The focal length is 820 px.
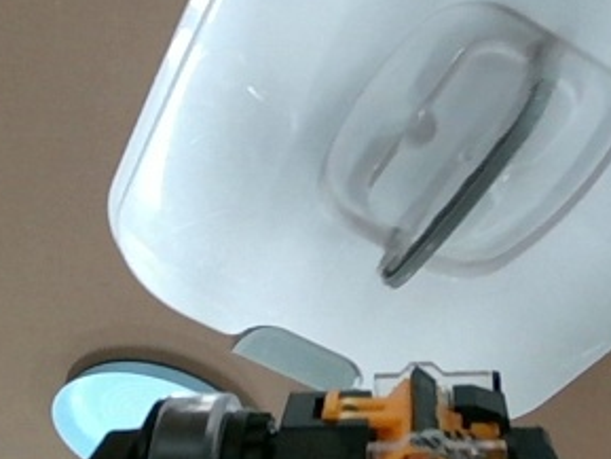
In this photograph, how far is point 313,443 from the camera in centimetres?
14.8

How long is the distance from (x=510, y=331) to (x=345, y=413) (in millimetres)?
233

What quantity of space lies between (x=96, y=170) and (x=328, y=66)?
1.021ft

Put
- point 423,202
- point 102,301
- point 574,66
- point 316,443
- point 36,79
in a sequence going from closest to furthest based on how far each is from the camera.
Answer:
point 316,443 < point 574,66 < point 423,202 < point 36,79 < point 102,301

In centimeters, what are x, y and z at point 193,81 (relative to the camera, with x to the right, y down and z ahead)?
(-4.3, -5.8, 31.9)

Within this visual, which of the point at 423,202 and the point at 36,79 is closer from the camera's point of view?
the point at 423,202

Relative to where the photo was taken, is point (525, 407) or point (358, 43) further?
point (525, 407)

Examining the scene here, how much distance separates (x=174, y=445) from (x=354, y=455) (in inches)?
1.26

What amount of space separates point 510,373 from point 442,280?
0.066 m

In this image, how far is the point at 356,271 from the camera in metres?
0.368

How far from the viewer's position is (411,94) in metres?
0.303

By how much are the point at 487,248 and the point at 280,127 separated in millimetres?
101

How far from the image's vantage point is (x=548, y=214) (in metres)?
0.326

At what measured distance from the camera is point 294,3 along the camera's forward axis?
0.940ft

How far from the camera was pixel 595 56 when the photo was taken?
0.274m

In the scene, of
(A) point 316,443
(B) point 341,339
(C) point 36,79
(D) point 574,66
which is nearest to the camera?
(A) point 316,443

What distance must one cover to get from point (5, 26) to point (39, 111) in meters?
0.062

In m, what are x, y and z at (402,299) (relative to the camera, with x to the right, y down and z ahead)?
(0.045, 0.031, 0.373)

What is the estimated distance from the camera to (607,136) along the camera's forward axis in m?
0.295

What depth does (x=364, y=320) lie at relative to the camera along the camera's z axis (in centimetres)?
38.6

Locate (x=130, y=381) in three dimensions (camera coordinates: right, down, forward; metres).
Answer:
(-0.144, 0.126, 0.710)

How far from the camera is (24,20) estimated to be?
502 millimetres

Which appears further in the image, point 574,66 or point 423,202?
point 423,202
